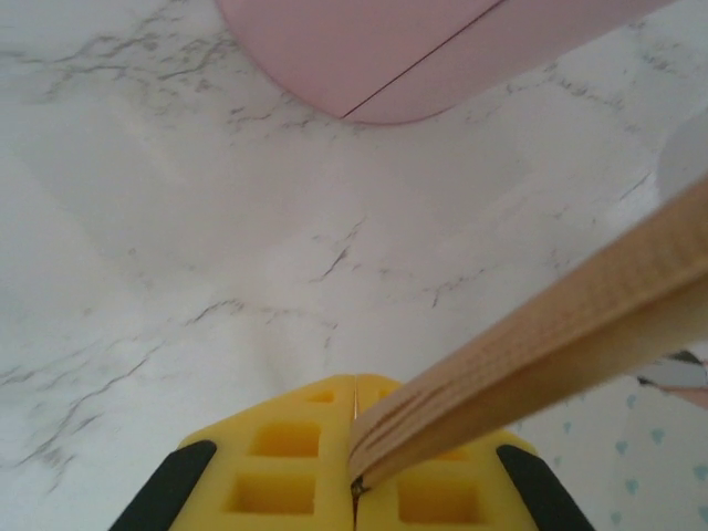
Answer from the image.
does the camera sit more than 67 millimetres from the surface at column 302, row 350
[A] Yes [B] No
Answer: A
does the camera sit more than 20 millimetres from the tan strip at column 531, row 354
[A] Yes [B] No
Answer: A
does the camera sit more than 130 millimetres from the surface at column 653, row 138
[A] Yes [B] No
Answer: A
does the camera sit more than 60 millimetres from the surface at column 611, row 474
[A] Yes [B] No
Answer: A
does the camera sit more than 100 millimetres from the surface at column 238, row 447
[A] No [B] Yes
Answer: A
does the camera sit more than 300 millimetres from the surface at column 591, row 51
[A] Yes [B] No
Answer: B
